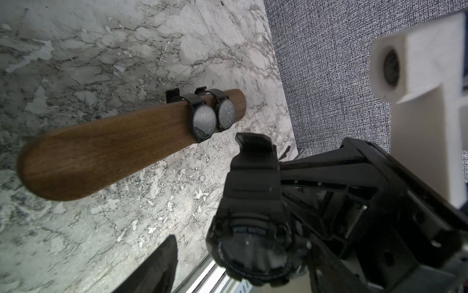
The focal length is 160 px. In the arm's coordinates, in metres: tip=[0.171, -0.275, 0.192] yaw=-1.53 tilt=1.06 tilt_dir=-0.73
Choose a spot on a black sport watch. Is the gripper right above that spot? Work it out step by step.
Black sport watch: pixel (253, 243)
Where the gripper would land: (238, 242)
Error right in the picture ≈ -0.014 m (measured parallel to the ground, though from here the point appears right of the landing spot)
Error up in the picture ≈ 0.007 m
Picture right, in the arm's axes = (cos(yaw), sin(yaw)) = (cos(-1.53), sin(-1.53)) = (0.041, -0.999)
Picture up, in the arm's axes = (-sin(yaw), cos(yaw)) = (0.999, 0.041)
Move = error right × picture right + error up × picture up = -0.014 × (0.041, -0.999) + 0.007 × (0.999, 0.041) = (0.006, 0.014) m
Goal = tip + move = (0.171, -0.275) + (0.006, 0.014) = (0.177, -0.261) m
Length of the move = √(0.006² + 0.014²) = 0.015 m
Lined up (within 0.02 m)? 0.015 < 0.02, so yes
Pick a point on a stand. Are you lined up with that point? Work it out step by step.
Stand: pixel (114, 147)
Where the gripper would land: (238, 242)
Error right in the picture ≈ -0.045 m
Error up in the picture ≈ 0.059 m
Picture right, in the arm's axes = (cos(yaw), sin(yaw)) = (cos(-1.53), sin(-1.53)) = (0.041, -0.999)
Picture up, in the arm's axes = (-sin(yaw), cos(yaw)) = (0.999, 0.041)
Move = error right × picture right + error up × picture up = -0.045 × (0.041, -0.999) + 0.059 × (0.999, 0.041) = (0.057, 0.047) m
Goal = tip + move = (0.171, -0.275) + (0.057, 0.047) = (0.228, -0.228) m
Length of the move = √(0.057² + 0.047²) = 0.074 m
Lined up (within 0.02 m)? 0.074 ≥ 0.02, so no
